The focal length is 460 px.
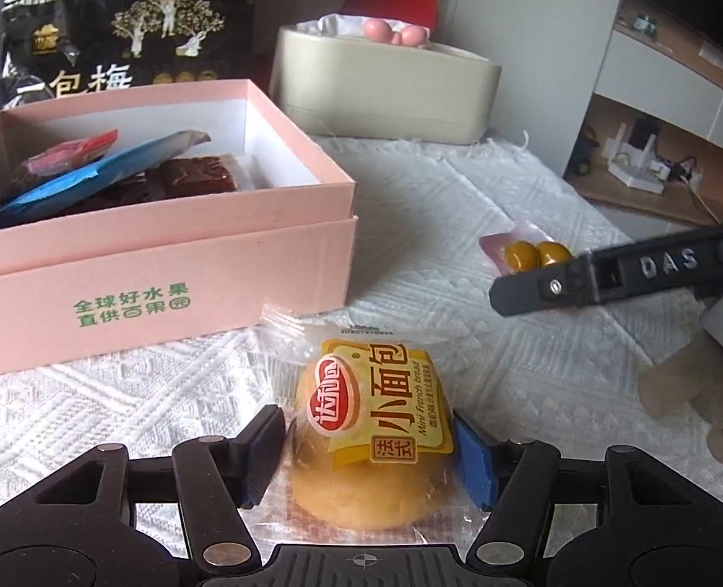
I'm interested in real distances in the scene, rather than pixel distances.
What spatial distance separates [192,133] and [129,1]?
177 mm

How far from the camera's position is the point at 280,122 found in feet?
0.84

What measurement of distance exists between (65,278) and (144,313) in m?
0.04

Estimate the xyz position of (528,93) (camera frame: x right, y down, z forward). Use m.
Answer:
(0.415, -0.504, 1.030)

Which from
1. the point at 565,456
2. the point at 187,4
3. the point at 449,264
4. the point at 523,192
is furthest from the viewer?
the point at 523,192

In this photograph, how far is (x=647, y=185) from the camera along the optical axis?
1452 mm

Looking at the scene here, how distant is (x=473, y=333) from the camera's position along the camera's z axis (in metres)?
0.23

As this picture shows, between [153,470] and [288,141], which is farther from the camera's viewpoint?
[288,141]

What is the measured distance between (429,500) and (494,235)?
0.772ft

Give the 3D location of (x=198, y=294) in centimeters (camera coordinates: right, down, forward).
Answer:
(-6.7, 0.0, 18.2)

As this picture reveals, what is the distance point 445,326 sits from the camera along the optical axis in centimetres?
23.3

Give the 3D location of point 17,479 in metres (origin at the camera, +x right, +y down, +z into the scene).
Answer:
(-0.126, 0.067, 0.124)

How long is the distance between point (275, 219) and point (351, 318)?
0.07 meters

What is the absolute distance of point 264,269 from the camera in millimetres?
191

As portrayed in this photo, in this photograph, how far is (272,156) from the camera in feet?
0.94

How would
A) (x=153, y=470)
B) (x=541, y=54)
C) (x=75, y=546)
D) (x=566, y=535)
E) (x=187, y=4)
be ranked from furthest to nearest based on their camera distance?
1. (x=541, y=54)
2. (x=187, y=4)
3. (x=566, y=535)
4. (x=153, y=470)
5. (x=75, y=546)

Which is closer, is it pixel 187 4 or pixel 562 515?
pixel 562 515

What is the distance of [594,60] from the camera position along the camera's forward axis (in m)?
0.98

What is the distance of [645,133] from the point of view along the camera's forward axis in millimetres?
1482

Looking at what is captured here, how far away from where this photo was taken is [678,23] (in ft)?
3.39

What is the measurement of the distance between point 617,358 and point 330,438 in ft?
0.63

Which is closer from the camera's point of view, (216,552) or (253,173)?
(216,552)

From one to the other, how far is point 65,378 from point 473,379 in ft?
0.59
